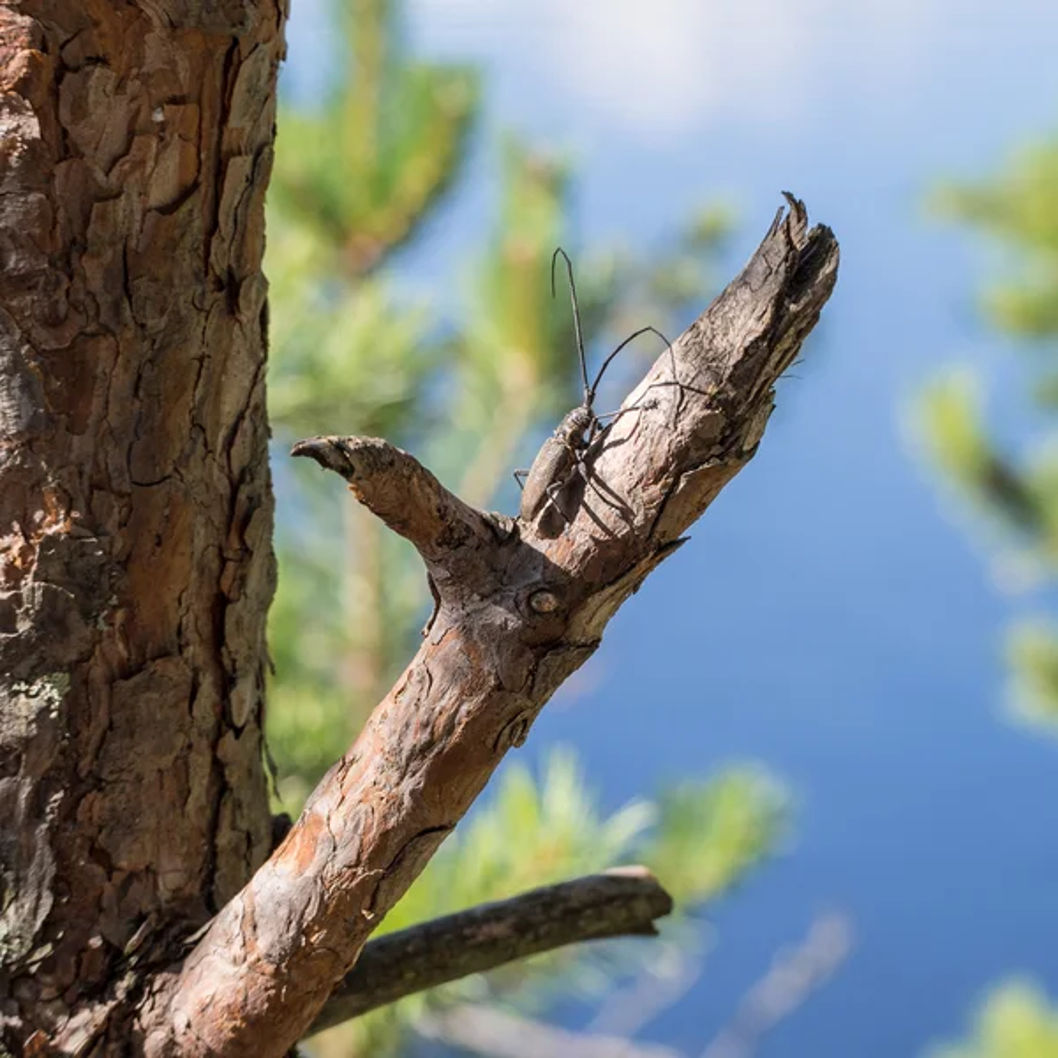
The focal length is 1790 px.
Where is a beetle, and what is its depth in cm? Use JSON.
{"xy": [572, 427], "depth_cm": 32.8}
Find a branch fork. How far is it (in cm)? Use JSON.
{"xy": [484, 655], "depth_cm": 29.5}
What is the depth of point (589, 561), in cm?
29.4
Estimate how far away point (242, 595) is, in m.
0.333
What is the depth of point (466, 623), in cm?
29.5
